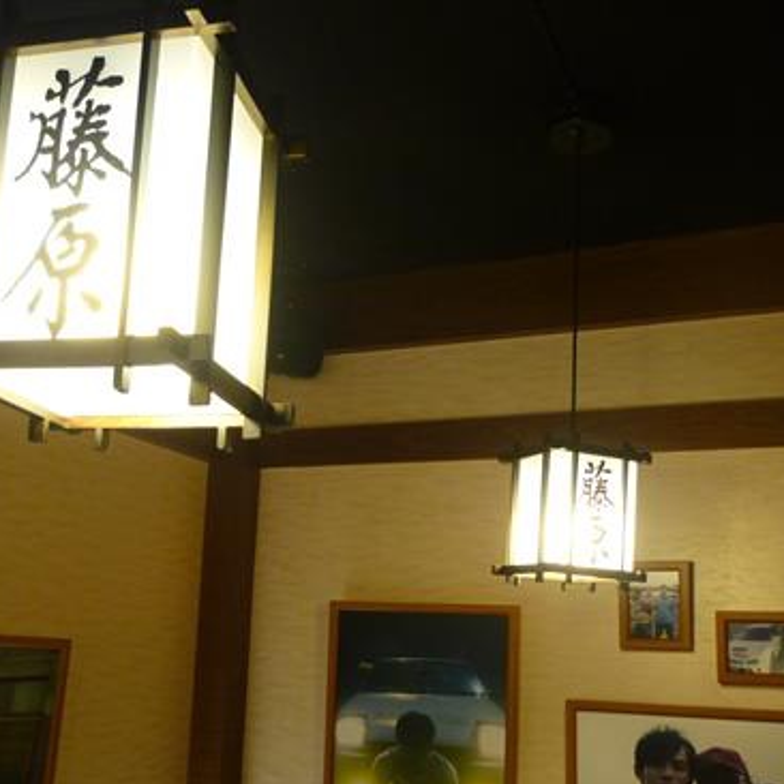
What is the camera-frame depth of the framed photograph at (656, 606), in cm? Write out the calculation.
Edges: (656, 561), (656, 652)
True span across the view ≈ 21.9 cm
Span in pixels = 652 - 561 = 91 px
Focal length ≈ 990 px
Distance from the camera = focal length × true span / span in pixels = 990 × 21.9 / 91 = 238.3 cm
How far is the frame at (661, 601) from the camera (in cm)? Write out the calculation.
Edges: (656, 561), (656, 652)
True span across the view ≈ 21.9 cm
Span in pixels = 652 - 561 = 91 px
Distance from the camera = focal length × true span / span in pixels = 990 × 21.9 / 91 = 238.3 cm
